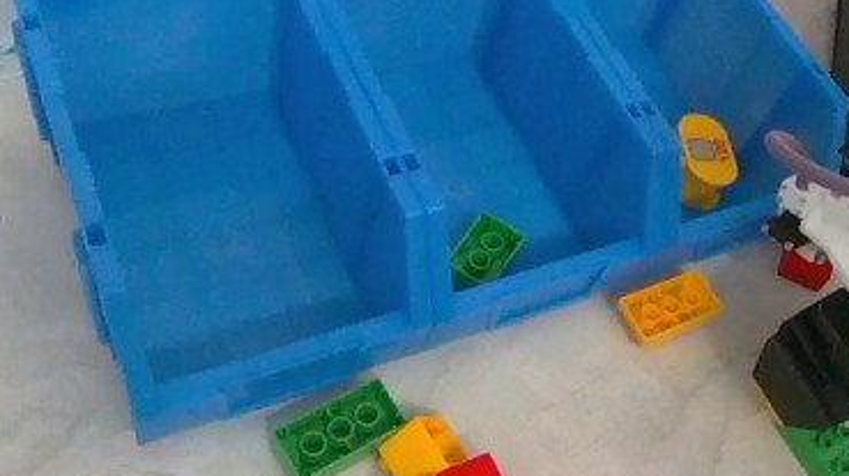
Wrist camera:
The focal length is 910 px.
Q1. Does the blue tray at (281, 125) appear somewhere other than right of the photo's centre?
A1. yes

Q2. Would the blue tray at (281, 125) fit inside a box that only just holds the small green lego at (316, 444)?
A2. no

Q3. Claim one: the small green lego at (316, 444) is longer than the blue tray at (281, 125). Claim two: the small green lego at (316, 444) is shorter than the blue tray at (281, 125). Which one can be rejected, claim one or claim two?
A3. claim one

